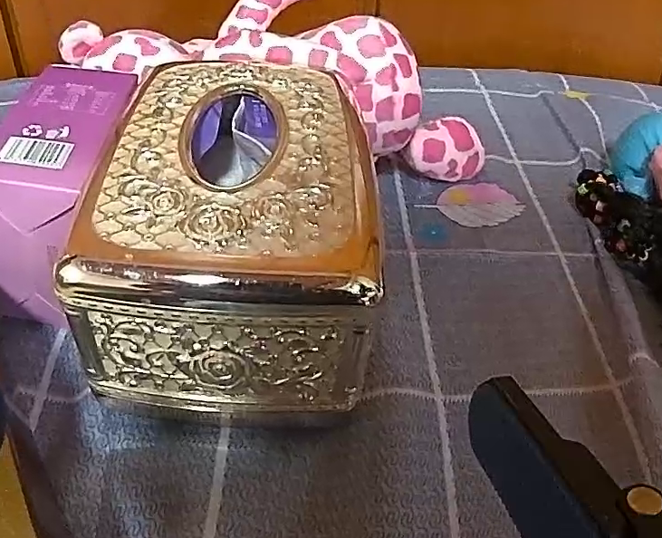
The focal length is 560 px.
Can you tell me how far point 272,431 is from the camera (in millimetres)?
246

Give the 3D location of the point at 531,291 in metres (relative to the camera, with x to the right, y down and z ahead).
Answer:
(0.121, 0.015, 0.321)

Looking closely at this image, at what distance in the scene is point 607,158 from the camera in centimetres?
43.0

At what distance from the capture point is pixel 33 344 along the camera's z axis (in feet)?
0.876

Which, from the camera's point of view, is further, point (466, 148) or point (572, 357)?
point (466, 148)

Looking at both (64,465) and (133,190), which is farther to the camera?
(64,465)

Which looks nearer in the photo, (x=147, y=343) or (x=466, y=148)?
(x=147, y=343)

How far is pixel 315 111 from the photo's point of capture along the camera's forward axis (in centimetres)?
24.9

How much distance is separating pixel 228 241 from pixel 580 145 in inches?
14.44

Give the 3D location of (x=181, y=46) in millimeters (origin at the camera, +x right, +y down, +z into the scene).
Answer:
(-97, -147, 339)

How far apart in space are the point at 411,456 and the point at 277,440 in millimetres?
61

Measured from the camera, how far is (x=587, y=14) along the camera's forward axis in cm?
51.4

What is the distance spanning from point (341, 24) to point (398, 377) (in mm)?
208

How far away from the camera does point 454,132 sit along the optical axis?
14.67 inches

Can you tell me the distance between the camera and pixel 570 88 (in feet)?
1.686

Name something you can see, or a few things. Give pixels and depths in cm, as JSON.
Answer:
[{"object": "pink-spotted plush toy", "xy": [331, 62], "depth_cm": 29.9}, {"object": "purple carton", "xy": [42, 164], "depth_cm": 22.4}, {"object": "ornate gold tissue box", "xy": [232, 234], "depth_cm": 19.0}]

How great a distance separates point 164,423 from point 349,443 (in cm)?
8.4

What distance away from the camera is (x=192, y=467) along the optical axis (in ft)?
0.749
